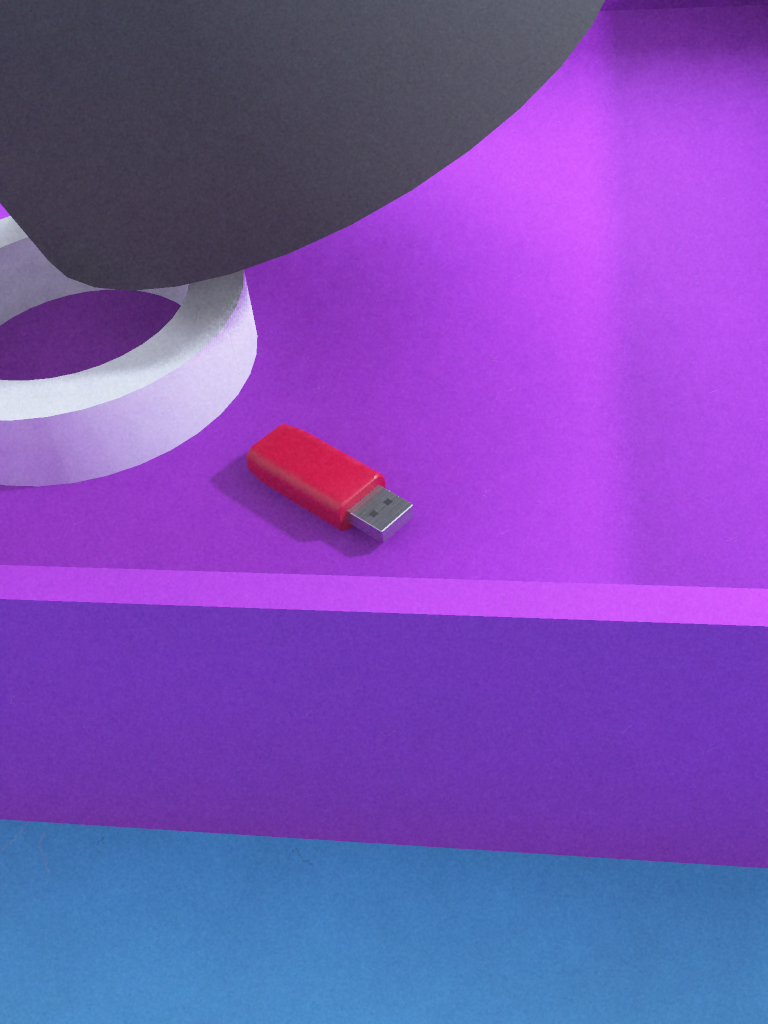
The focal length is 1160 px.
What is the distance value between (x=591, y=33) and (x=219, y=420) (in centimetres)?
26.7

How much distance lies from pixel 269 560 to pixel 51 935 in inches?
3.99

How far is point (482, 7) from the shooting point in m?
0.265

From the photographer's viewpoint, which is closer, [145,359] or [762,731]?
[762,731]

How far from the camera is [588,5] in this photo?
29.2 centimetres

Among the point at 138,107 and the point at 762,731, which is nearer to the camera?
the point at 762,731

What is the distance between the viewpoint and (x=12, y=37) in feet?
0.821

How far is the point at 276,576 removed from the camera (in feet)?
0.625

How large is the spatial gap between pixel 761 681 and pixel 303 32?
16.5 centimetres

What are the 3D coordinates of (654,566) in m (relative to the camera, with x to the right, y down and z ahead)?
(0.065, 0.013, 0.279)

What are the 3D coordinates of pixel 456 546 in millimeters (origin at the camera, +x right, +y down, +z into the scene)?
(18, 9, 289)

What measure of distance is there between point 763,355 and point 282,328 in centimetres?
14.3

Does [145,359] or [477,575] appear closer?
[477,575]

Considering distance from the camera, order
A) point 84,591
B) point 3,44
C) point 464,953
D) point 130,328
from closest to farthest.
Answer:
point 84,591 < point 464,953 < point 3,44 < point 130,328

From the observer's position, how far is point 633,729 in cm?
19.8

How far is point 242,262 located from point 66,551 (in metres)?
0.087

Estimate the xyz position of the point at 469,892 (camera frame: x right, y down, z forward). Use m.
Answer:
(0.017, 0.075, 0.229)

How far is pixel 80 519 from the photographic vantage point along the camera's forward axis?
307 mm

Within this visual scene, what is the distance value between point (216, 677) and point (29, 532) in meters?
0.124

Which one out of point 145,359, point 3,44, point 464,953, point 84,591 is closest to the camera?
point 84,591

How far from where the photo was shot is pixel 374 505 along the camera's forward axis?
0.291m

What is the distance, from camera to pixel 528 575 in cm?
28.1

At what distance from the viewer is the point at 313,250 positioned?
1.272ft
